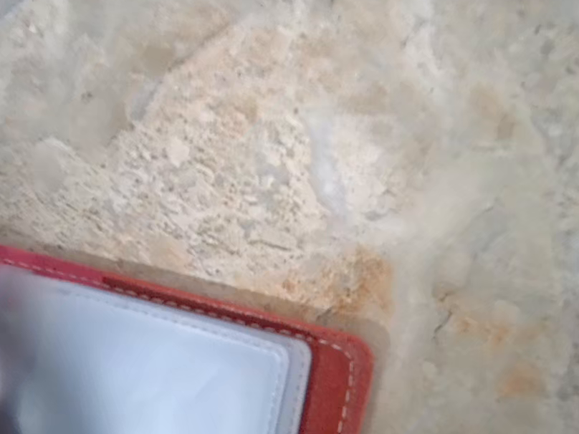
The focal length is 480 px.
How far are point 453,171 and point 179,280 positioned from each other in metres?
0.058

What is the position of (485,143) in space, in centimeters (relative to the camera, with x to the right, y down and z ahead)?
(3.6, -1.2, 9.5)

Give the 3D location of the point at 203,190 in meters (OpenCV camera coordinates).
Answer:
(-0.018, -0.004, 0.104)

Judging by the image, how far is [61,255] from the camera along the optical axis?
4.26 inches

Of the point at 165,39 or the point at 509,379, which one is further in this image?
the point at 165,39

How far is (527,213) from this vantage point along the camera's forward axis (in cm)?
9.1

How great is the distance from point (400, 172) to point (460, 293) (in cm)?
2.5

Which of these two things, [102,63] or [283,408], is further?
[102,63]

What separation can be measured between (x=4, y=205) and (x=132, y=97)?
3.8 cm

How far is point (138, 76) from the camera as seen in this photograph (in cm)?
11.0

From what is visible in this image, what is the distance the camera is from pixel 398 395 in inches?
3.58

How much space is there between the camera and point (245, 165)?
103 millimetres

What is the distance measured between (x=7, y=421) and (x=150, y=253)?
0.164ft

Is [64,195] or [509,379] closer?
[509,379]

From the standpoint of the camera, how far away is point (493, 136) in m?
0.094

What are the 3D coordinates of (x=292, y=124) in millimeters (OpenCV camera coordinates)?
(0, -16, 102)

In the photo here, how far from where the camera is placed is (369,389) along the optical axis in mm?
92

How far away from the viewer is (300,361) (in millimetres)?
92

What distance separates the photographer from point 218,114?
10.5 cm

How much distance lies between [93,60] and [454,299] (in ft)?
0.291

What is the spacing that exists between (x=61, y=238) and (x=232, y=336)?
45 mm
